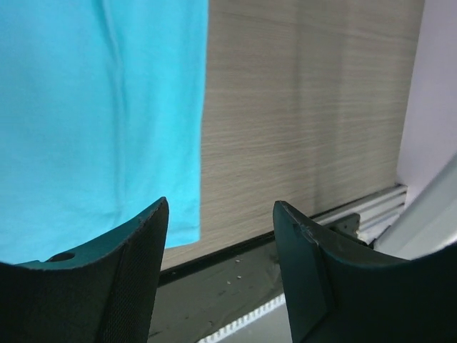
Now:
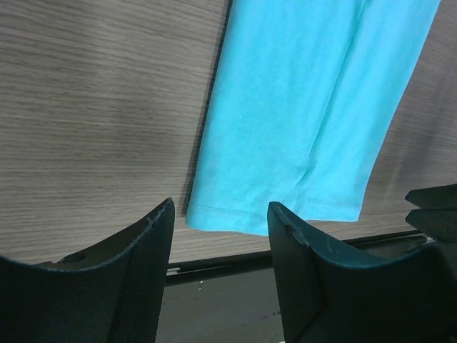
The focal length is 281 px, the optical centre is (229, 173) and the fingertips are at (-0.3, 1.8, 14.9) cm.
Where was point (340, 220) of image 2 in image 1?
[178, 245]
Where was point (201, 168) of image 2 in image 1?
out of view
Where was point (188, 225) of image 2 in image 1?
out of view
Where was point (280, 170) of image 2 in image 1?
[84, 223]
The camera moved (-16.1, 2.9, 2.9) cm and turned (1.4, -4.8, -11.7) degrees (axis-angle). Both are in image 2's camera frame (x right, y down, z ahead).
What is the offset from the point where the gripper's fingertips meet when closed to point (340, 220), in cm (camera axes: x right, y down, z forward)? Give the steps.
Same point in image 1: (178, 245)
Lens distortion: small
Corrected for the turn = (178, 245) rotated by (-1.4, 4.8, 11.7) degrees = (188, 242)
Disparity in x = 188 - 340 = -152 px
Pixels from centre = 188 - 229 = -41 px
Depth = (focal length * move right - pixels from centre * move ahead) / disparity = (281 * (-16.1) - (-41) * 2.9) / (-152) = (-4524.1 - (-118.9)) / (-152) = -4405.2 / (-152) = 29.0 cm
Right of the camera: about 11.6 cm
Down from the camera: about 4.9 cm
From the fingertips = (right, down, depth) - fingertips = (11.6, 4.9, 29.0) - (-0.3, 1.8, 14.9) = (11.9, 3.1, 14.1) cm
If I closed now, would that point be between the fingertips? no
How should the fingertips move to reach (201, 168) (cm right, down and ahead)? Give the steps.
Same point in image 1: out of view, so can't triangulate
Depth: about 19.6 cm
Right of the camera = (x - centre x) * depth / focal length = (201 - 229) * 19.6 / 281 = -2.0 cm
Down from the camera = (y - centre y) * depth / focal length = (168 - 173) * 19.6 / 281 = -0.3 cm
From the fingertips = (right, down, depth) - fingertips = (-2.0, -0.3, 19.6) - (-0.3, 1.8, 14.9) = (-1.7, -2.1, 4.7) cm
If I closed now, would that point be between the fingertips? no
